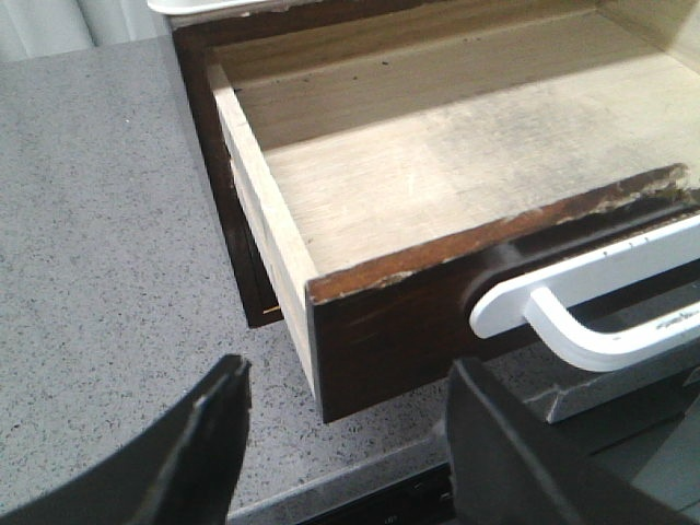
Prompt: What's the distance from the claw tips to the white handle located at [536, 298] in inches? Number only.
Response: 3.7

Prompt: What's the distance from the claw tips to the drawer located at [427, 152] in inches? Number only.
Response: 8.7

